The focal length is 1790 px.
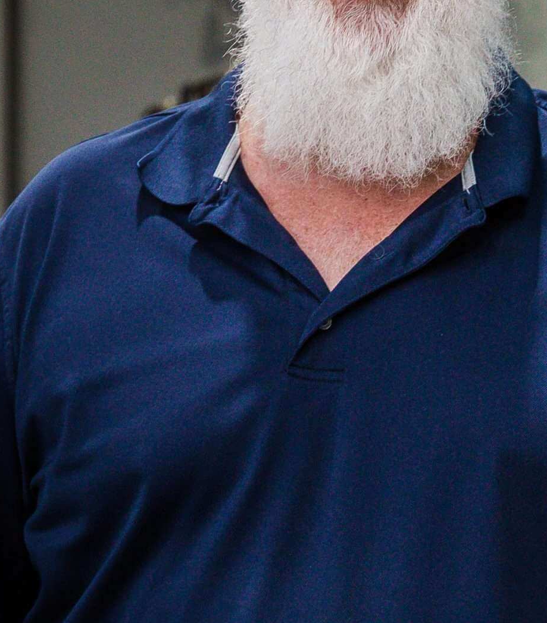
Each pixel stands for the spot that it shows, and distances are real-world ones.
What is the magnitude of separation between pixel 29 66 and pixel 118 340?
19.6 feet

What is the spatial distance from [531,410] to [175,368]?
0.91ft

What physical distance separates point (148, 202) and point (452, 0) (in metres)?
0.33

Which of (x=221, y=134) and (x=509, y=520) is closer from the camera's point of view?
(x=509, y=520)

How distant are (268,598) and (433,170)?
40 centimetres

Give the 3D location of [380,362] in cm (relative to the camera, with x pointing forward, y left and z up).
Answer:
(136, -8, -4)

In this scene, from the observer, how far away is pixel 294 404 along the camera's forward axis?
4.44 ft

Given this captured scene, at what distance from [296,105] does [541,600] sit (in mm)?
481

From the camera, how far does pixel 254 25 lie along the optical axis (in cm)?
165

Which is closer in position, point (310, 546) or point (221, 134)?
point (310, 546)

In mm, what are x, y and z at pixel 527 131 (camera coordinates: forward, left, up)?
(1495, -214, 152)

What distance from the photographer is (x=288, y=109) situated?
1528 mm

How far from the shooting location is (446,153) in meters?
1.50

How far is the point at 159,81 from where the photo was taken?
7.33 meters

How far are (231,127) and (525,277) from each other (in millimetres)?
333

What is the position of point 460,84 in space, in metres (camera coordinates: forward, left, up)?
(1.54, -0.16, 0.20)

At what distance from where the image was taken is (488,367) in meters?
1.35

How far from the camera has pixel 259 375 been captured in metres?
1.37

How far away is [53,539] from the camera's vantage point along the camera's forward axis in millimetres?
1413

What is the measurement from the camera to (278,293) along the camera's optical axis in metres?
1.41
